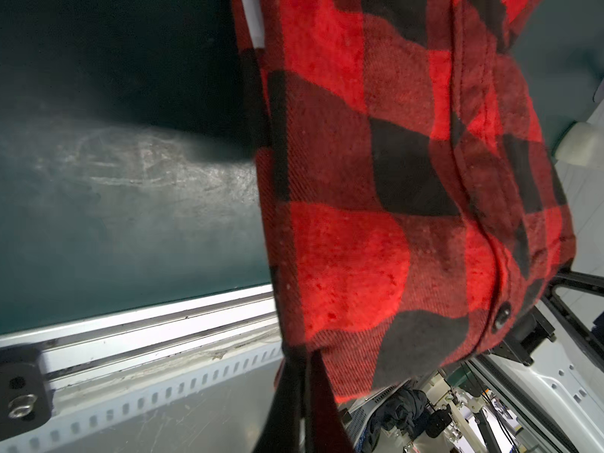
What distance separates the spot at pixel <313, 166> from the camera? Roughly 3.9 inches
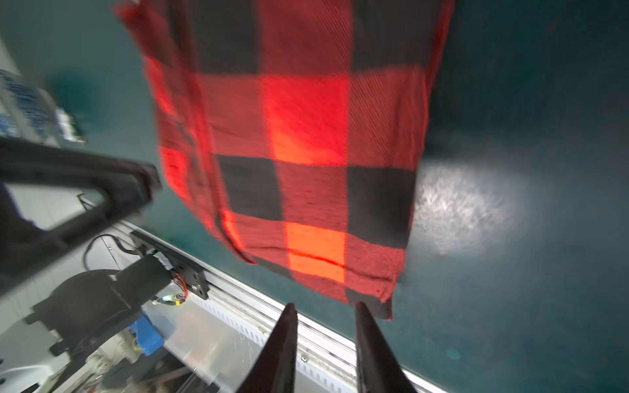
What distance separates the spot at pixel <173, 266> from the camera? Roughly 14.8 inches
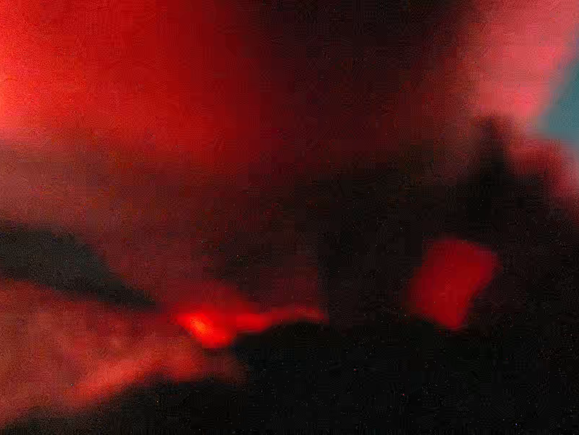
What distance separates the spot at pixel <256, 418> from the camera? Roughly 2.3 inches
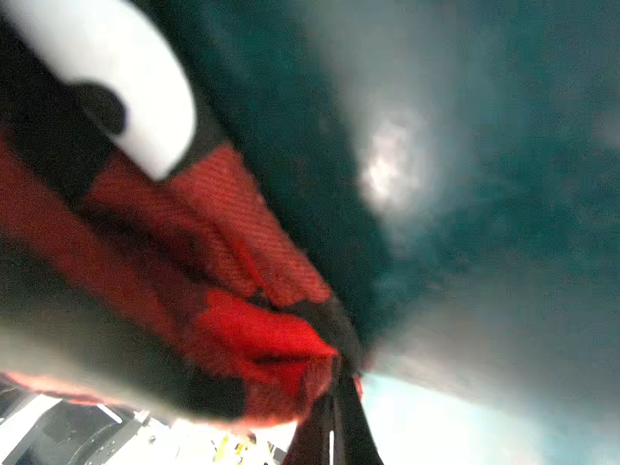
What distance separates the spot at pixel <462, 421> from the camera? Roughly 3.5 inches
